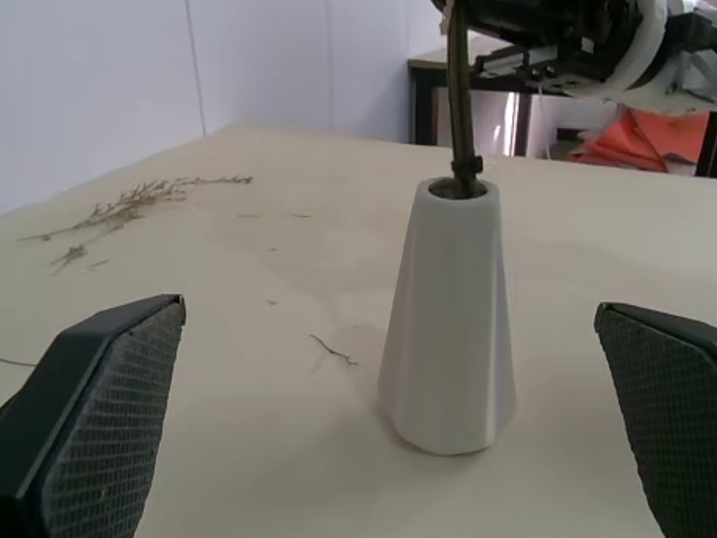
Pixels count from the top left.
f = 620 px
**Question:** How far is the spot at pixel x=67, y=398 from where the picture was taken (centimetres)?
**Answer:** ~6.6 centimetres

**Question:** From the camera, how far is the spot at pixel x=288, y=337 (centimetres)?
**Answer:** ~42.7 centimetres

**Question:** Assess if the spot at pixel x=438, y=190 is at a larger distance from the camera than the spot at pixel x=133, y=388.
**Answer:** Yes

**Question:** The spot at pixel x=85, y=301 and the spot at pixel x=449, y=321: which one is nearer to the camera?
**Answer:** The spot at pixel x=449, y=321

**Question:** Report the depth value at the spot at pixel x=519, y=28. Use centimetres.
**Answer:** ~29.0 centimetres

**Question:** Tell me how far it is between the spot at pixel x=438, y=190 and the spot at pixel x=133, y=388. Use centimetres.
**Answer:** ~23.0 centimetres

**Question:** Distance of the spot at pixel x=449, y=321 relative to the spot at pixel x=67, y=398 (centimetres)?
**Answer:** ~24.0 centimetres

